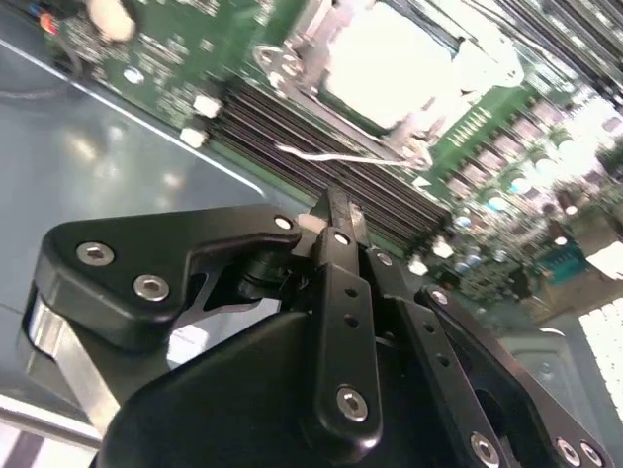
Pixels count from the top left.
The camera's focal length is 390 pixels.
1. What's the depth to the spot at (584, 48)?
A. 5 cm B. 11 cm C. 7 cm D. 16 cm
D
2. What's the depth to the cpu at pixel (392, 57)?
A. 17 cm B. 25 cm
A
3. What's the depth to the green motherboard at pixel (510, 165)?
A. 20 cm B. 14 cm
A
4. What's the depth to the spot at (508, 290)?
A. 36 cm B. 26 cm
B
